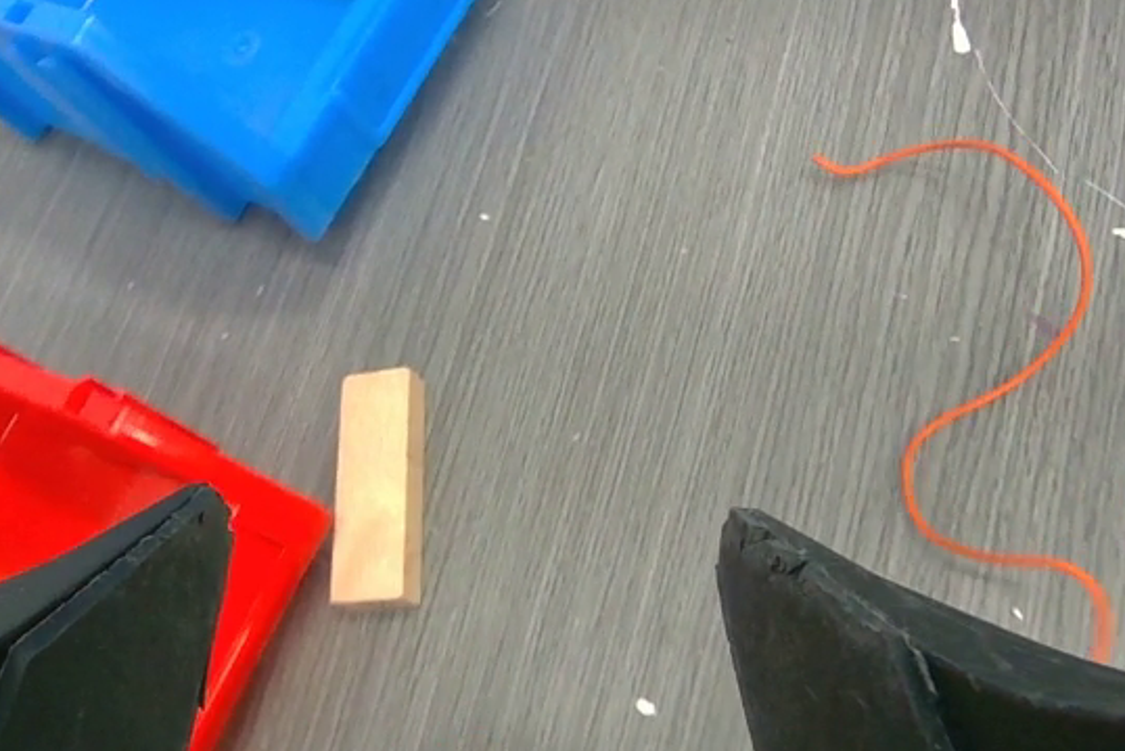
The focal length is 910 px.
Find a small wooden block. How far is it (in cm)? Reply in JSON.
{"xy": [377, 528], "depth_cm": 27.6}
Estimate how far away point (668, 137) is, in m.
0.307
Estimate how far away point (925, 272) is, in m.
0.262
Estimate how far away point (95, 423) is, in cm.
24.3
